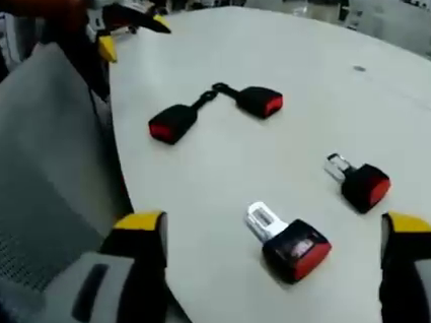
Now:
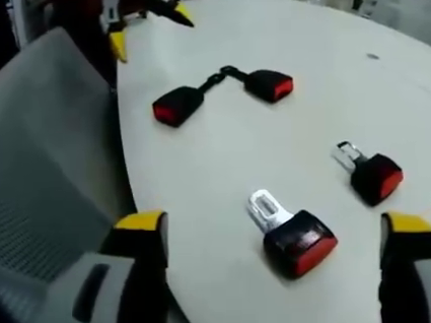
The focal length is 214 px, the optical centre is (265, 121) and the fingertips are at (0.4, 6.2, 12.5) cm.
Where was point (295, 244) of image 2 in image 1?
[292, 250]
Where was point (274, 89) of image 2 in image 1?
[265, 106]
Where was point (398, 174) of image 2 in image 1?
[385, 182]
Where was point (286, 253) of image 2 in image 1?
[285, 259]
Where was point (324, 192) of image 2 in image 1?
[316, 202]
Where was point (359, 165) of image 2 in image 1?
[348, 175]
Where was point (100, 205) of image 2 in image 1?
[96, 224]
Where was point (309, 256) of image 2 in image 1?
[306, 261]
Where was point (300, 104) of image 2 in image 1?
[290, 118]
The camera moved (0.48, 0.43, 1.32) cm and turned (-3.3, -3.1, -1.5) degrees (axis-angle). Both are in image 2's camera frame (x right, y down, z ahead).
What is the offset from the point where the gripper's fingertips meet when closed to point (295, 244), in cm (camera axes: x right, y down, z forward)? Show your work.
Same point in image 1: (292, 250)
Lens distortion: too large to triangulate
Depth ≈ 14.0 cm
Right of the camera ≈ 2.2 cm
Down from the camera ≈ 9.1 cm
Offset = (right, down, depth) − fingertips = (2.2, 9.1, 14.0) − (0.4, 6.2, 12.5) = (1.8, 2.9, 1.5) cm
Is that point where the fingertips would close? no
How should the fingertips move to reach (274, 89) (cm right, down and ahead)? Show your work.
Same point in image 1: (265, 106)
Lens distortion: small
Without the rotation = (265, 106) rotated by (3.3, 3.1, 1.5) degrees = (277, 94)
Parallax in y = 94 − 89 = 5 px, too small to triangulate
Depth ≈ 31.5 cm
Right of the camera = (x − centre x) × depth ÷ focal length = (274 − 265) × 31.5 ÷ 214 = 1.3 cm
Down from the camera = (y − centre y) × depth ÷ focal length = (89 − 121) × 31.5 ÷ 214 = -4.7 cm
Offset = (right, down, depth) − fingertips = (1.3, -4.7, 31.5) − (0.4, 6.2, 12.5) = (0.9, -10.9, 19.0) cm
Is that point where the fingertips would close? no
